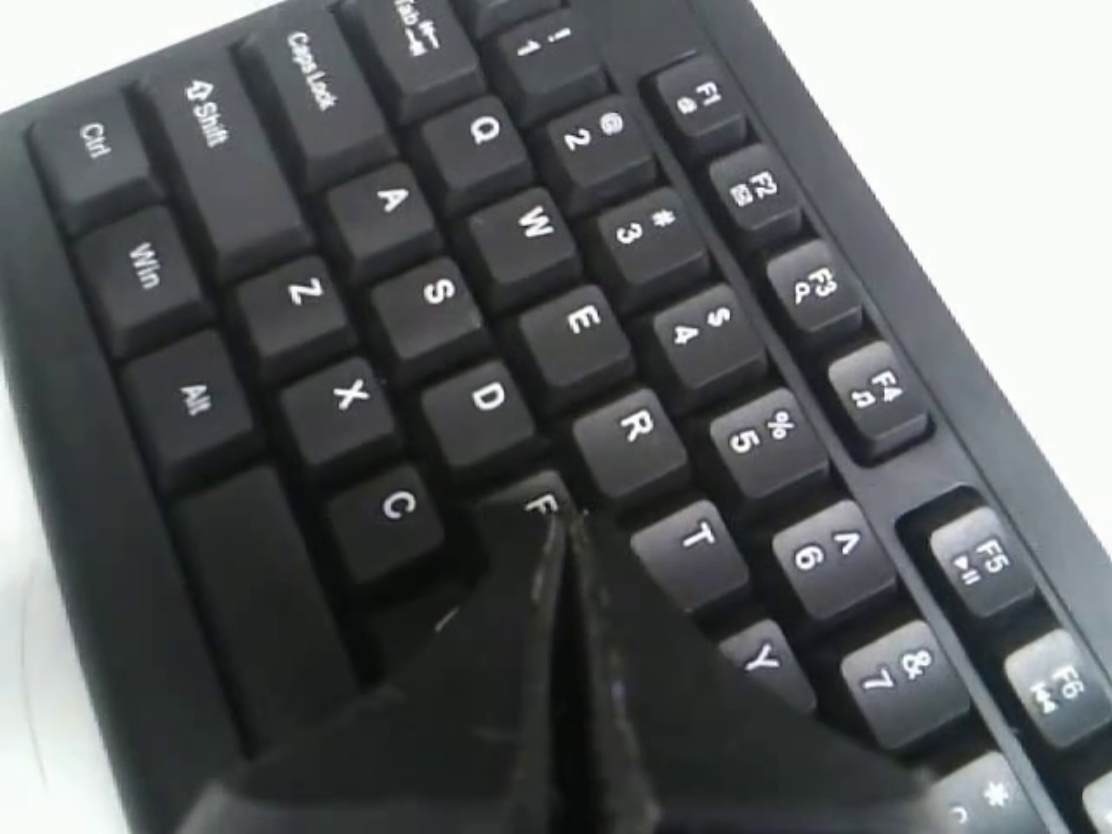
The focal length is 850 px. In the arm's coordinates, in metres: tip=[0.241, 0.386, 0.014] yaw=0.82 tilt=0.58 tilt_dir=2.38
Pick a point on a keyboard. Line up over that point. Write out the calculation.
Keyboard: at (522, 263)
Spot straight below the gripper: (564, 620)
Error right in the image ≈ -0.007 m
Error up in the image ≈ 0.055 m
Image right, in the arm's axes = (cos(yaw), sin(yaw)) = (cos(0.82), sin(0.82)) = (0.682, 0.731)
Image up, in the arm's axes = (-sin(yaw), cos(yaw)) = (-0.731, 0.682)
Move = error right × image right + error up × image up = -0.007 × (0.682, 0.731) + 0.055 × (-0.731, 0.682) = (-0.045, 0.032) m
Target = tip + move = (0.241, 0.386) + (-0.045, 0.032) = (0.196, 0.418) m
Length of the move = √((-0.045)² + 0.032²) = 0.055 m
Lined up already (within 0.02 m)? 0.055 ≥ 0.02, so no
